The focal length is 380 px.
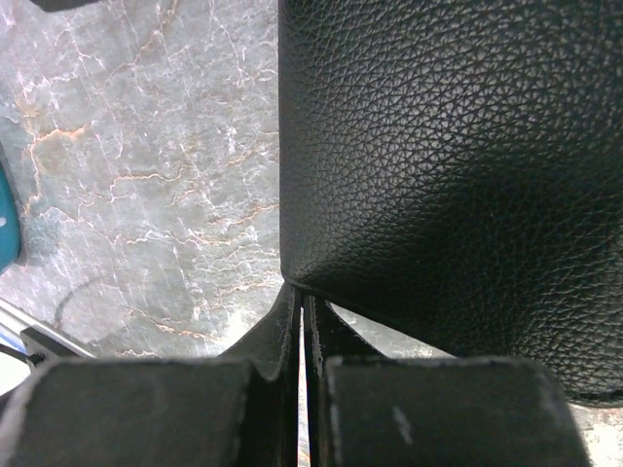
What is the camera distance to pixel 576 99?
8.0 centimetres

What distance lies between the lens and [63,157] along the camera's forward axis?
23.2 centimetres

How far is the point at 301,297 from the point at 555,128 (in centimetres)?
8.5

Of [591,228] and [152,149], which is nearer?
[591,228]

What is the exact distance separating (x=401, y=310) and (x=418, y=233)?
0.025 m

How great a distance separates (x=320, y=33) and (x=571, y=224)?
3.11 inches

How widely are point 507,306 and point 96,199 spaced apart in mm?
224

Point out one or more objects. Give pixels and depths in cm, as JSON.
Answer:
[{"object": "case", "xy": [447, 165], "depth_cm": 9.5}]

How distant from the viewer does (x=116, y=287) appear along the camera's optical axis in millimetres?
252

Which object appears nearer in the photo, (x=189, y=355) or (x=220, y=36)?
(x=220, y=36)

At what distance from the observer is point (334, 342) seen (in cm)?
8.6

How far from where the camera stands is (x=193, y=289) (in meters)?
0.202

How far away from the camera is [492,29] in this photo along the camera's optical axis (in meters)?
0.082

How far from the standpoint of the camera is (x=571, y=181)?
0.278ft

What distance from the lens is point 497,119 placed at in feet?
0.285

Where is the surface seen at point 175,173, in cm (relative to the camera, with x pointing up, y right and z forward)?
(2.8, -6.2, 17.7)

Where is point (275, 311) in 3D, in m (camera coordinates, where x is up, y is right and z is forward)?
(-0.022, -0.010, 0.108)

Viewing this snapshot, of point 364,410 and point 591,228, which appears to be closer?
point 364,410
